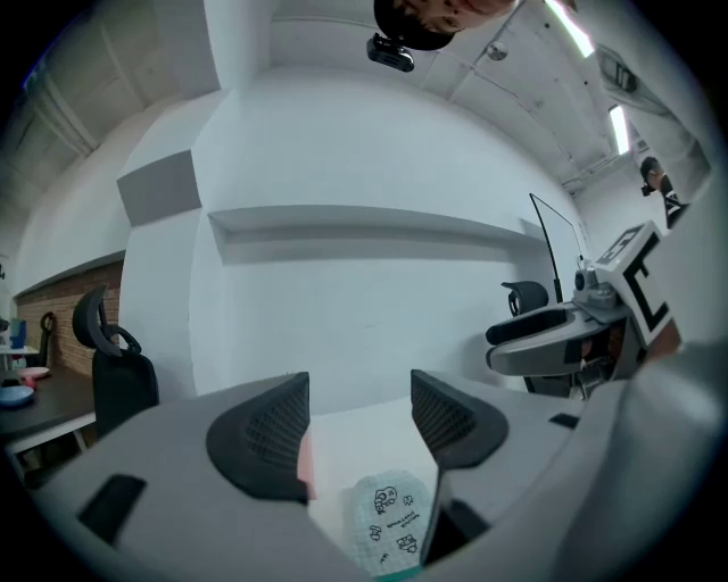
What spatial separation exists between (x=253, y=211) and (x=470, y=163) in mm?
1192

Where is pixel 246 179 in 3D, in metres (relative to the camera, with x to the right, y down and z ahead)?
(-0.438, -0.418, 0.501)

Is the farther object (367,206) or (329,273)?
(329,273)

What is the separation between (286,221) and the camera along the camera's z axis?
613 millimetres

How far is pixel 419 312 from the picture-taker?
0.71m

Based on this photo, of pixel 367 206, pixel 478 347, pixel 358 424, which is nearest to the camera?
pixel 358 424

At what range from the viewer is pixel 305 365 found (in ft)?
1.93

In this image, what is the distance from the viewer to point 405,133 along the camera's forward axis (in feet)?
2.35

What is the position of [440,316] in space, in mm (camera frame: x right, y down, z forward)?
(350, 120, 731)

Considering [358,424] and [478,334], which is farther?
[478,334]

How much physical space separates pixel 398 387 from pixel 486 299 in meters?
0.64

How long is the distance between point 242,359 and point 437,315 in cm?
82.2

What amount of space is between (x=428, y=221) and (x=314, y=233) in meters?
0.49

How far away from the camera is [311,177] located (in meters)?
0.55

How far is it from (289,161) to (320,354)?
0.75 meters

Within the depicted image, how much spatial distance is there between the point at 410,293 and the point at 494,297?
53.9 centimetres

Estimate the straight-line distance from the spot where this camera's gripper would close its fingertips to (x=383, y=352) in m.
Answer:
0.58

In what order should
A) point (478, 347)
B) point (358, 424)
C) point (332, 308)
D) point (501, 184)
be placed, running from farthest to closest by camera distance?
point (501, 184) > point (478, 347) > point (332, 308) > point (358, 424)

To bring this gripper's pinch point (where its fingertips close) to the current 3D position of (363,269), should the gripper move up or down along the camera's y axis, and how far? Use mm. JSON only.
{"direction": "up", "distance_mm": 137}

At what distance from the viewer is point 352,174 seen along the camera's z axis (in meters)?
0.59

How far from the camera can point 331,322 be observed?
2.090 ft

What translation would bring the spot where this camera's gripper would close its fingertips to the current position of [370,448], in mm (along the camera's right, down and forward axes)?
(9, 339, 225)

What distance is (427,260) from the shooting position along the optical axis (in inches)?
30.19

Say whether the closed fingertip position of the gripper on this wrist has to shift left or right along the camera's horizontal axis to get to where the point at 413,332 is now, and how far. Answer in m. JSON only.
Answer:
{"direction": "right", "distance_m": 0.202}

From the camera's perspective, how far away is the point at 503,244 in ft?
2.99

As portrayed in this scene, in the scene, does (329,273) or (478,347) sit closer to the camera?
(329,273)

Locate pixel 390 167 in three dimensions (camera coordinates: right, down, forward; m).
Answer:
(0.117, -0.524, 0.635)
